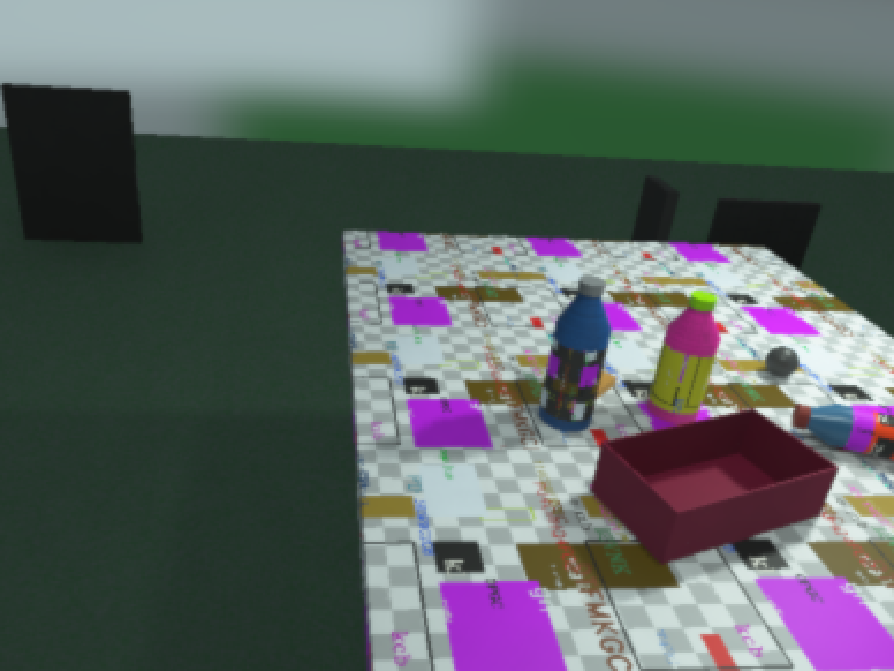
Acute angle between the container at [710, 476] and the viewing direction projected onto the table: 60 deg
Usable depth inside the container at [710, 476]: 61 mm
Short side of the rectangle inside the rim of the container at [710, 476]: 108 mm
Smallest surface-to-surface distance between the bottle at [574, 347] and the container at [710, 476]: 93 mm
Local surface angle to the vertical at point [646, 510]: 0 deg
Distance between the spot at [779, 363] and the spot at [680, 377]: 227 mm
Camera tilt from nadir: 62 deg
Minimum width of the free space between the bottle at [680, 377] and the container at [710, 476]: 66 mm
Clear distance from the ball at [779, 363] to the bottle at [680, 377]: 164 mm
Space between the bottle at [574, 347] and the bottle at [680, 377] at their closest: 84 mm
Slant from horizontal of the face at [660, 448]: 90 deg
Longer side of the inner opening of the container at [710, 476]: 207 mm
